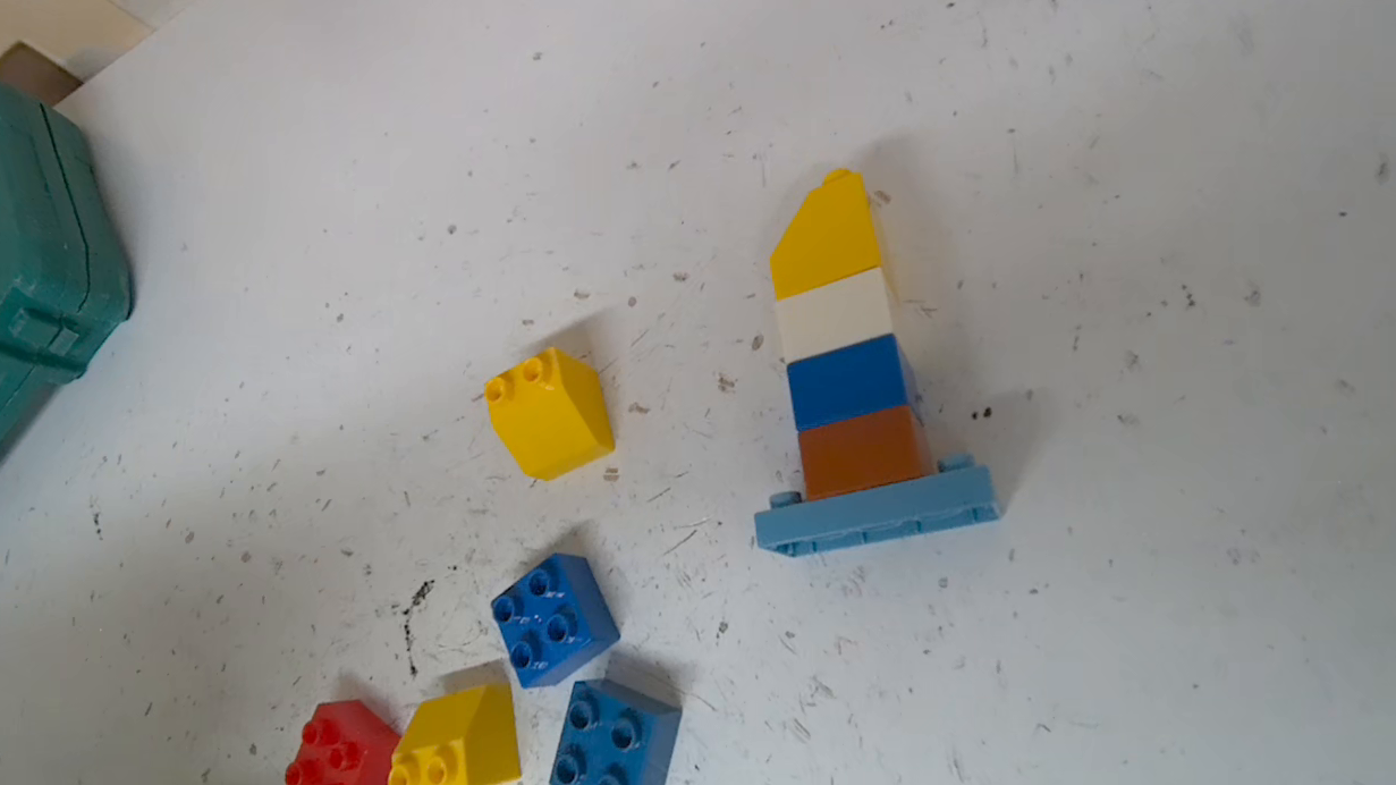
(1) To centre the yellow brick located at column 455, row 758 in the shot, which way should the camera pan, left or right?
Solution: left
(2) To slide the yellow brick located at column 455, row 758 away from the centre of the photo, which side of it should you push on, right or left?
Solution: right
